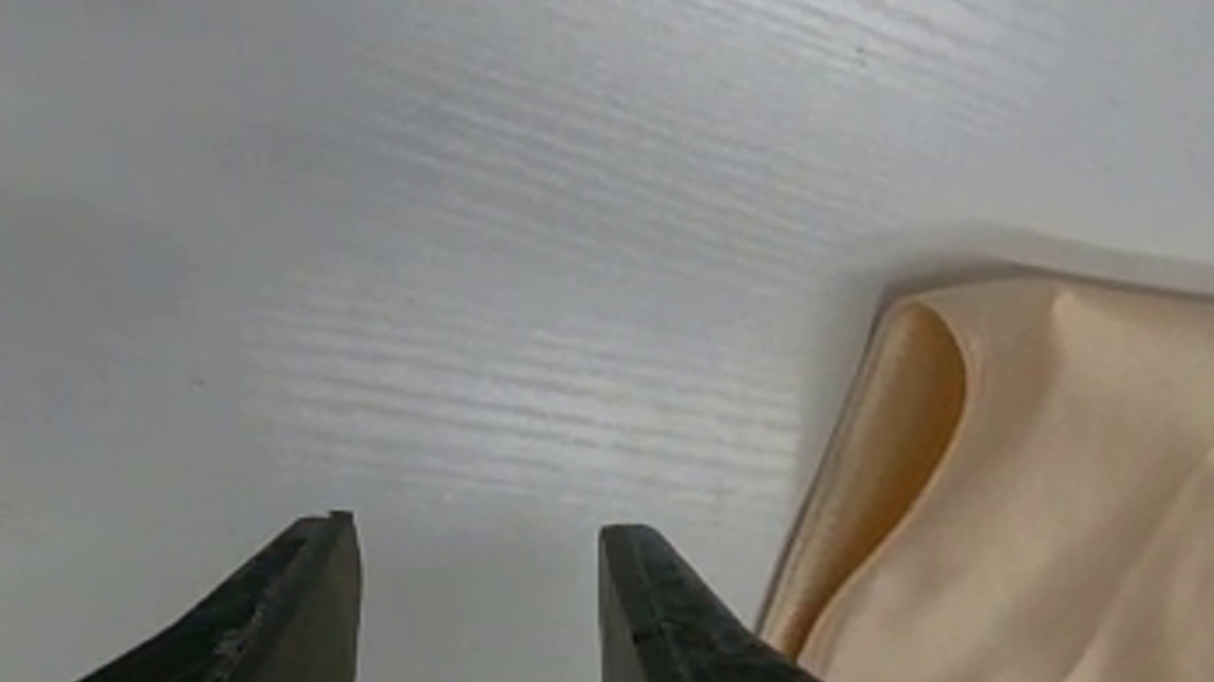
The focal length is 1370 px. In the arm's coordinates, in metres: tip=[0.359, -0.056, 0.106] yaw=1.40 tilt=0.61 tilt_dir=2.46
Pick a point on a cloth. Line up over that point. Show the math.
Cloth: at (1121, 529)
Spot straight below the gripper: (315, 301)
Error right in the picture ≈ 0.181 m
Error up in the picture ≈ -0.074 m
Picture right, in the arm's axes = (cos(yaw), sin(yaw)) = (cos(1.40), sin(1.40)) = (0.170, 0.985)
Picture up, in the arm's axes = (-sin(yaw), cos(yaw)) = (-0.985, 0.170)
Move = error right × picture right + error up × picture up = 0.181 × (0.170, 0.985) + (-0.074) × (-0.985, 0.170) = (0.104, 0.166) m
Target = tip + move = (0.359, -0.056) + (0.104, 0.166) = (0.463, 0.110) m
Length of the move = √(0.104² + 0.166²) = 0.196 m
Lined up to begin with (within 0.02 m)? 0.196 ≥ 0.02, so no
